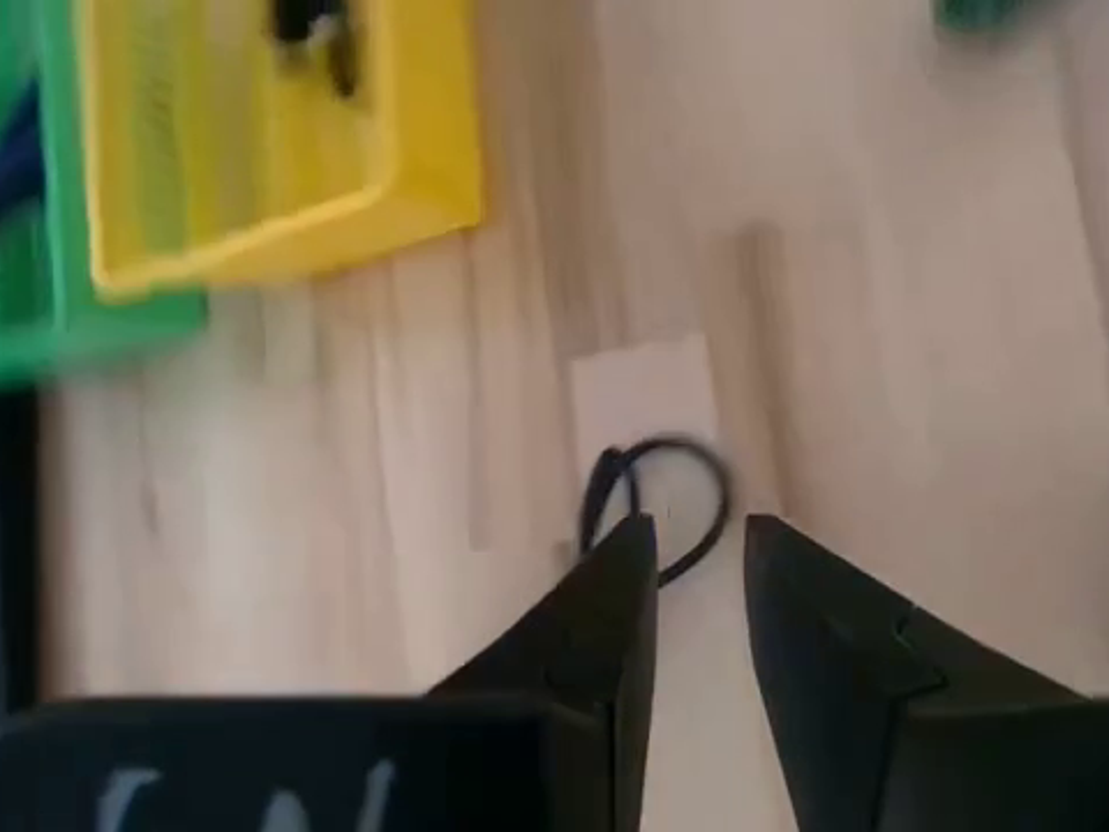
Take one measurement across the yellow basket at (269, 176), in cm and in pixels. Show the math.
Real size: about 11.5 cm
Edges: (86, 150), (474, 124)
Size in pixels = sqrt((474 - 86)^2 + (150 - 124)^2) = 389 px
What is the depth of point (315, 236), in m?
0.193
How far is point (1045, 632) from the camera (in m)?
0.168
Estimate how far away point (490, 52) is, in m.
0.236
